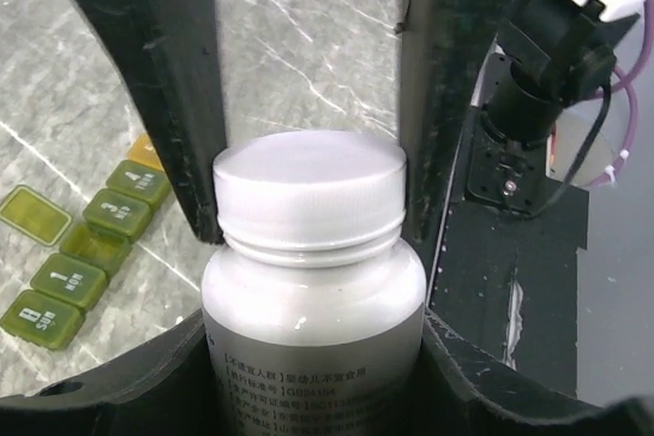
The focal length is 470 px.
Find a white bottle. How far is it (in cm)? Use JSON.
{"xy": [313, 286], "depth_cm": 8.6}
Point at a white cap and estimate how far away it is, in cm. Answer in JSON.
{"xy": [298, 190], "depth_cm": 7.9}
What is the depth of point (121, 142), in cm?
39.6
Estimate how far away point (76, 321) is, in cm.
30.0
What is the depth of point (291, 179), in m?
0.081
